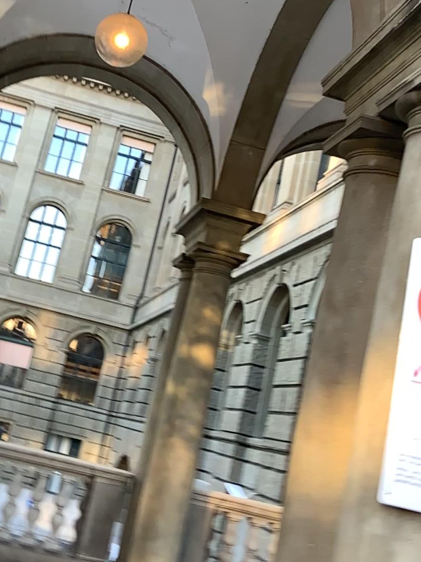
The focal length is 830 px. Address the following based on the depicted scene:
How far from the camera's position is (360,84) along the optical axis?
4047 mm

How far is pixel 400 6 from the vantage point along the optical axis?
381cm

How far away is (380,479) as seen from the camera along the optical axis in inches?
127

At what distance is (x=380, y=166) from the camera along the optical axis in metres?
4.03

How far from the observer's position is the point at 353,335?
12.6 feet

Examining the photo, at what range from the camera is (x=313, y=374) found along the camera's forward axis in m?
4.06

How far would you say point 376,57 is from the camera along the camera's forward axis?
4069mm

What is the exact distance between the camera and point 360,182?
13.2ft

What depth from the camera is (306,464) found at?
3979mm
